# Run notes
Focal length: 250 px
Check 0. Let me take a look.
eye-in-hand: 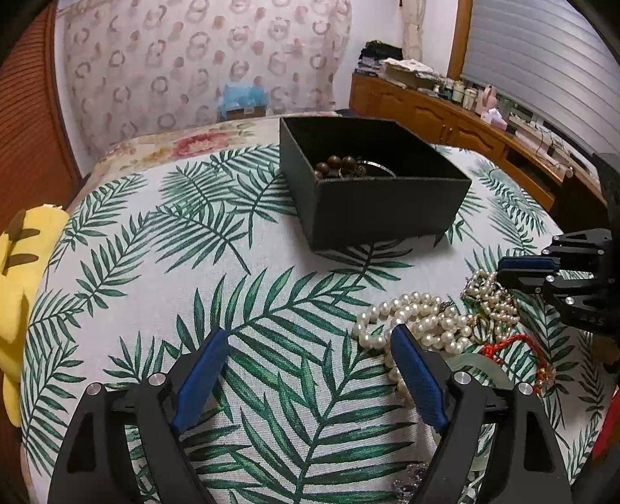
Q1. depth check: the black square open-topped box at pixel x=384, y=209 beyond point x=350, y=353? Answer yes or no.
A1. yes

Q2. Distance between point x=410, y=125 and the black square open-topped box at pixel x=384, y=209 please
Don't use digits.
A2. one hundred sixty-nine centimetres

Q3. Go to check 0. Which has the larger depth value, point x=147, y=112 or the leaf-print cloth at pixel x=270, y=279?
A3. point x=147, y=112

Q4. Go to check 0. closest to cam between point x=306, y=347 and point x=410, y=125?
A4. point x=306, y=347

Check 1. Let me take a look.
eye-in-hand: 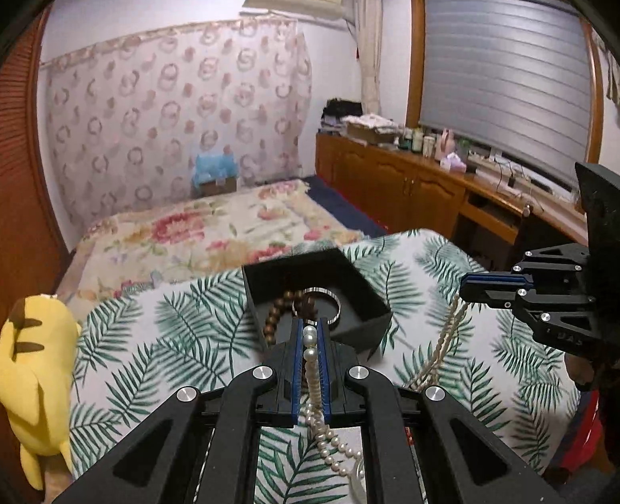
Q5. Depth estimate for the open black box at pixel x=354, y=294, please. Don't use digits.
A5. thirty centimetres

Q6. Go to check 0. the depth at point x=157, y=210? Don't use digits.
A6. nineteen centimetres

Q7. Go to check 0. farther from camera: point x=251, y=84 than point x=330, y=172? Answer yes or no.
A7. yes

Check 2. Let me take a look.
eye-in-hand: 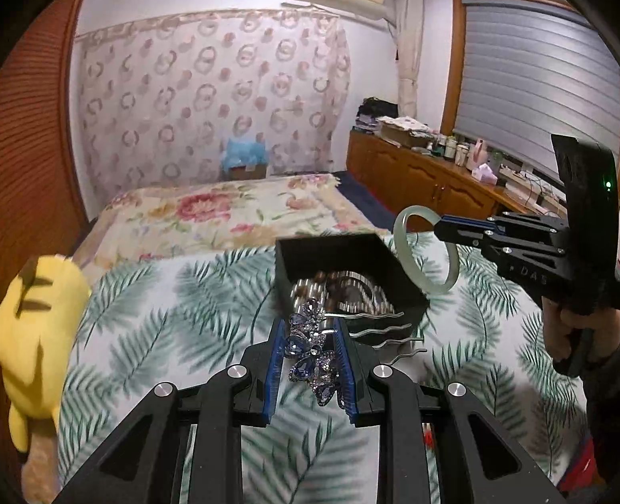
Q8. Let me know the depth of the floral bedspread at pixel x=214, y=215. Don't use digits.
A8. one hundred centimetres

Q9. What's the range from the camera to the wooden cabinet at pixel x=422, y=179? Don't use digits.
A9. one hundred forty-nine centimetres

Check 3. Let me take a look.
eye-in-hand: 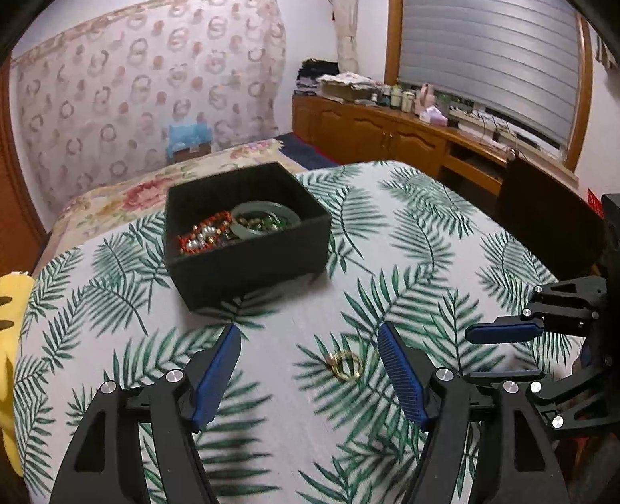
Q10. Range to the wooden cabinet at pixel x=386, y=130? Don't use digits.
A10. one hundred thirty-four centimetres

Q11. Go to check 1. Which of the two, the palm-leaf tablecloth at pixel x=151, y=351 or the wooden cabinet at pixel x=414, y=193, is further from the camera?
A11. the wooden cabinet

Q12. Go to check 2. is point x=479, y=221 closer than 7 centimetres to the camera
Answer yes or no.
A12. no

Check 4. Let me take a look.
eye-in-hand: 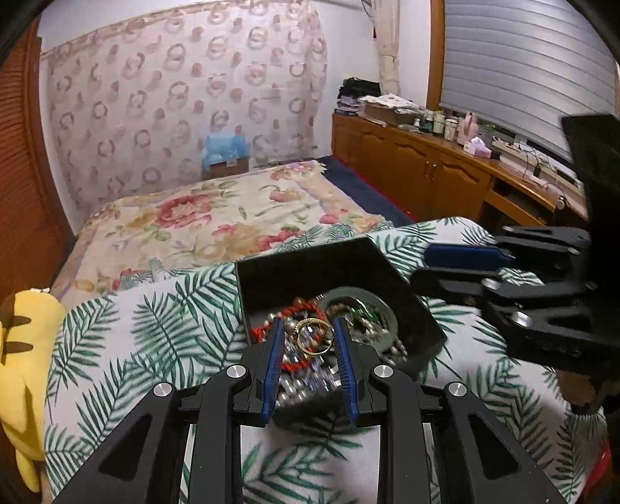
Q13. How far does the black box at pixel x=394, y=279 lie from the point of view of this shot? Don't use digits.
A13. twenty centimetres

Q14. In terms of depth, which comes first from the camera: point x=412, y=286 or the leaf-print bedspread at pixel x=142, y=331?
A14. point x=412, y=286

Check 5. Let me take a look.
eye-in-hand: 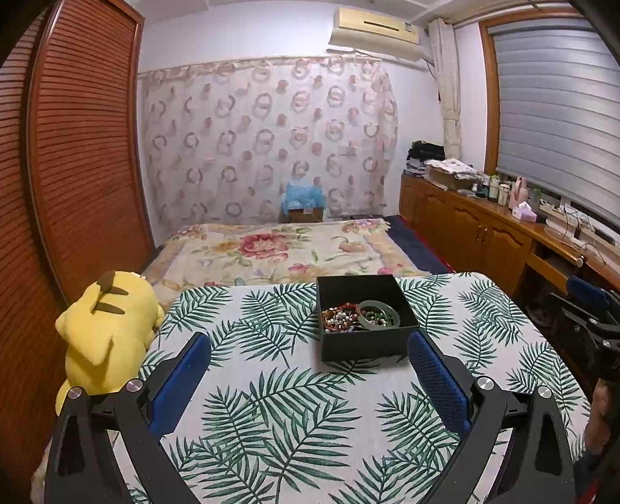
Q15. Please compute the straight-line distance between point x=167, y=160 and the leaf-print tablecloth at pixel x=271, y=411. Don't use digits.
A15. two hundred twenty-three centimetres

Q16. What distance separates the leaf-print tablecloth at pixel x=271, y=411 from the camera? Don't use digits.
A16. twenty-three centimetres

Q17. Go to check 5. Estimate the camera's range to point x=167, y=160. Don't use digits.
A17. one hundred eighty-one centimetres

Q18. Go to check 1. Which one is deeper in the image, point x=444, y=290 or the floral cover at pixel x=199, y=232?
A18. the floral cover at pixel x=199, y=232

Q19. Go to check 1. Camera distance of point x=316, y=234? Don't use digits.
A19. one hundred one centimetres

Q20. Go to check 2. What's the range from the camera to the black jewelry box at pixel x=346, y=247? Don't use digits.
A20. thirty centimetres

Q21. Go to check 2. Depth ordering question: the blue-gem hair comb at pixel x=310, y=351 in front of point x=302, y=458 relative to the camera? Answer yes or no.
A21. yes

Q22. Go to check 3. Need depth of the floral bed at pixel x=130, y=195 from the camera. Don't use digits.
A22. ninety-one centimetres

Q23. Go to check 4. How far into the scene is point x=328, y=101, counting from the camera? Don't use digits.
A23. one hundred ninety-two centimetres

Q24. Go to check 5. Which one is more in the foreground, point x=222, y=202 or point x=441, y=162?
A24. point x=441, y=162

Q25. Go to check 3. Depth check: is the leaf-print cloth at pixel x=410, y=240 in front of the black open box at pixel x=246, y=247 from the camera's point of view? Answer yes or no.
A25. no

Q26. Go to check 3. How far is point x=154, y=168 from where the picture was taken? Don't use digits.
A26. one hundred sixty-four centimetres

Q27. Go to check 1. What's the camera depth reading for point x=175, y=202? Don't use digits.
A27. one hundred eighty-three centimetres

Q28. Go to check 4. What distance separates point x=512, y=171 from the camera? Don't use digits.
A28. ninety-six centimetres

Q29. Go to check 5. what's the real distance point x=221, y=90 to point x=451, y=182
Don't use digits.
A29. two hundred centimetres

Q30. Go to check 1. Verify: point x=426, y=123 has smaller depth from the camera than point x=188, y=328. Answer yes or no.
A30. no

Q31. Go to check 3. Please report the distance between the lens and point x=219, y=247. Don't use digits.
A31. sixteen centimetres

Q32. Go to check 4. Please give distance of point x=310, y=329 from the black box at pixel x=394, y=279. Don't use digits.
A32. eight centimetres

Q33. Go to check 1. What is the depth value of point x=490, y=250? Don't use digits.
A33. one hundred thirty-five centimetres

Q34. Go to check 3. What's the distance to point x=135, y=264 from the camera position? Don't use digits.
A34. twenty-two centimetres

